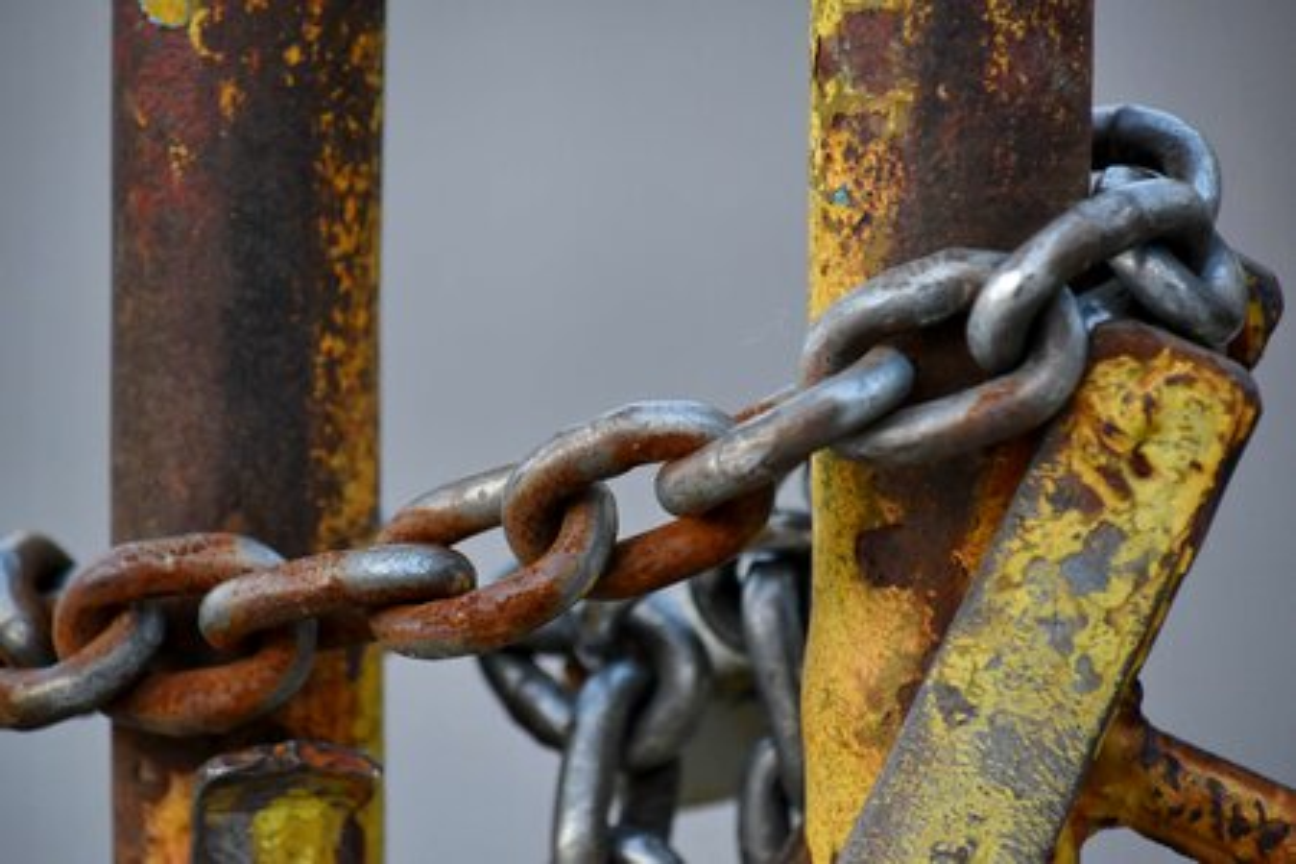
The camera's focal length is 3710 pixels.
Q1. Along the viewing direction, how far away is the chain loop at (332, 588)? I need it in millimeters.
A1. approximately 625 millimeters

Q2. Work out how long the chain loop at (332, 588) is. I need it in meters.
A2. approximately 0.05 meters

